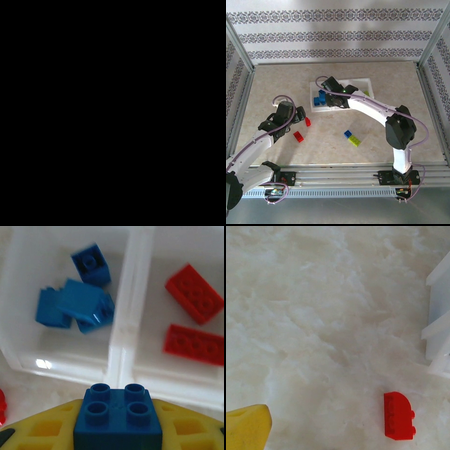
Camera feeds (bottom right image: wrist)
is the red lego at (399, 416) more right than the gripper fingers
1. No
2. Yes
2.
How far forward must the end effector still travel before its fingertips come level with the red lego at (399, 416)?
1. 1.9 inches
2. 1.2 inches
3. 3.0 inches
3.
